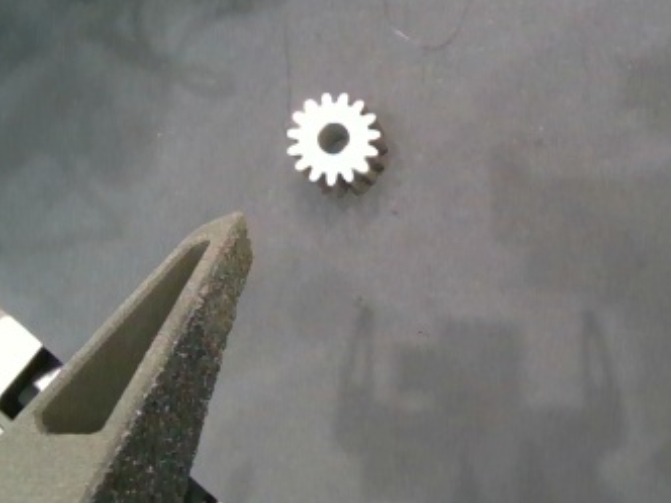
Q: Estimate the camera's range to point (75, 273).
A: The estimated depth of point (75, 273) from the camera is 0.348 meters.
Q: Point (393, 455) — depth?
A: The camera is separated from point (393, 455) by 0.307 meters.
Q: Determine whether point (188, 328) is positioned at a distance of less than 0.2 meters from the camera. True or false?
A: True
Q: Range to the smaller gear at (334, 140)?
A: The smaller gear at (334, 140) appears at a camera distance of 0.310 meters.
